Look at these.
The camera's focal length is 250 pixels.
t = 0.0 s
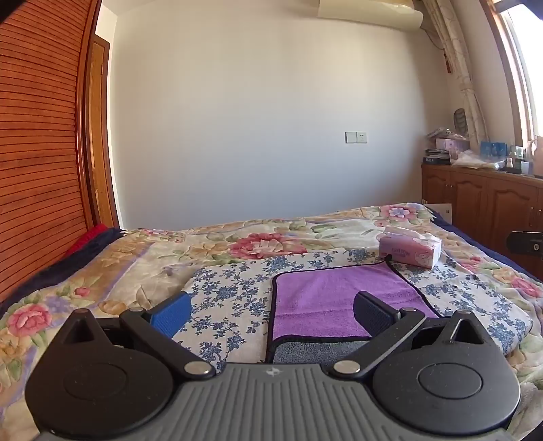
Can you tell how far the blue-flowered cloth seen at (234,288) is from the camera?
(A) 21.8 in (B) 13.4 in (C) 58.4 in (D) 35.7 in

A

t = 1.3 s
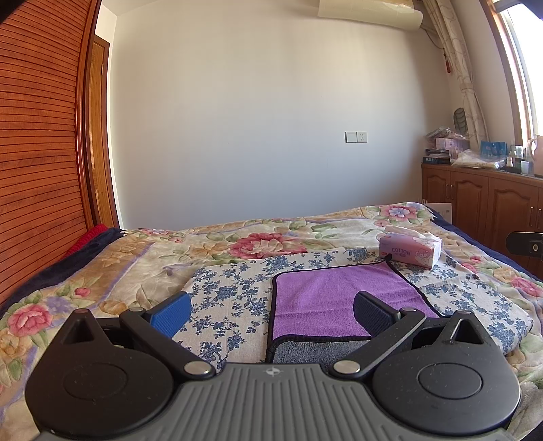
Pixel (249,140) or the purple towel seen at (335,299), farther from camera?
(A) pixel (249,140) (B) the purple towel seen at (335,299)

A

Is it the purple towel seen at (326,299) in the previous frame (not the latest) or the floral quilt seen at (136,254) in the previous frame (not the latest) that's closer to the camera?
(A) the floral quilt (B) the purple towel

B

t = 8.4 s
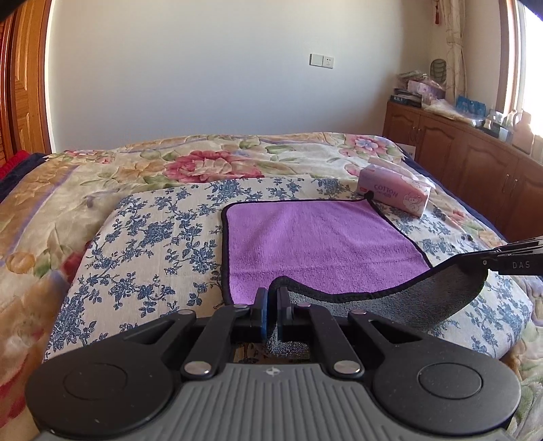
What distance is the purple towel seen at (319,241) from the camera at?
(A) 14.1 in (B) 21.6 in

A

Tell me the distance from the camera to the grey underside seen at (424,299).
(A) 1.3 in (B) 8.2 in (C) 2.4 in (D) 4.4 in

B

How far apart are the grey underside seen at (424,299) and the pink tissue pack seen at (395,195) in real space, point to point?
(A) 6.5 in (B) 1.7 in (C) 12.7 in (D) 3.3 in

C

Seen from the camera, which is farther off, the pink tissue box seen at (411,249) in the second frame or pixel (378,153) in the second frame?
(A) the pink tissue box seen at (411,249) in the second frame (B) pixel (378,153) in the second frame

B

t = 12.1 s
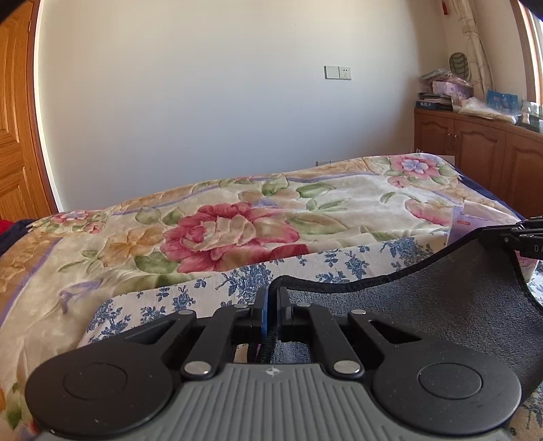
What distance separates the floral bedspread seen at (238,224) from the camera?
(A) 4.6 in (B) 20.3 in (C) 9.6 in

B

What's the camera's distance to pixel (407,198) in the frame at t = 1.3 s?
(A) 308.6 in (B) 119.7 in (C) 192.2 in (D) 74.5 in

D

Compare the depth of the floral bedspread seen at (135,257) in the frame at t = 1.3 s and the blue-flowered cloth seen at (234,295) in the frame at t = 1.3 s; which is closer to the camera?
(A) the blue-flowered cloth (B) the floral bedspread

A

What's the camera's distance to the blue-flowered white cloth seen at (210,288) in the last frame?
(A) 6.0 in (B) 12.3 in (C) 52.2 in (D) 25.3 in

B

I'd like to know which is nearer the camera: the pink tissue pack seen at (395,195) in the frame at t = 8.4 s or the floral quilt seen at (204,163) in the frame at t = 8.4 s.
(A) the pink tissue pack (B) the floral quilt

A

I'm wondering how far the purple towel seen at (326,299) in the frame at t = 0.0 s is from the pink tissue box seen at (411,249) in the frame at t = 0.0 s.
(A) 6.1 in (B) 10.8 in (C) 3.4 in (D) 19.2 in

B

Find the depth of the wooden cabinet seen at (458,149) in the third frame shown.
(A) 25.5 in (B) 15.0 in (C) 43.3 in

C

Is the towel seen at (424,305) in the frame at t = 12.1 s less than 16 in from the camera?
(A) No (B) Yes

B

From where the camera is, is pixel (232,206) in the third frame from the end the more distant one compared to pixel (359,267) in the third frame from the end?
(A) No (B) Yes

B

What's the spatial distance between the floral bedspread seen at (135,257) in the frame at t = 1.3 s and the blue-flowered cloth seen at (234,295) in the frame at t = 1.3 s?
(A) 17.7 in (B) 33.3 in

A

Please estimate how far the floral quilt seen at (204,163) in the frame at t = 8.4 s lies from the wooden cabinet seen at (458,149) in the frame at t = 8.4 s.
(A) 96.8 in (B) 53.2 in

B

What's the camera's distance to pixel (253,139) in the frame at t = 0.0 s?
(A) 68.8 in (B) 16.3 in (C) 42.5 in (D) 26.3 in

A

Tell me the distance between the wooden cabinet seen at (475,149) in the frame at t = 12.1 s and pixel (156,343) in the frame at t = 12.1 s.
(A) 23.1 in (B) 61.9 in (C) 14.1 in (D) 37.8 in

B

